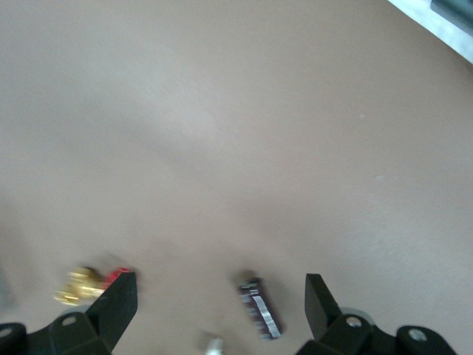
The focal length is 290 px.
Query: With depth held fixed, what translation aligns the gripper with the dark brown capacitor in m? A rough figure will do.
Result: 0.03 metres to the right / 0.08 metres down
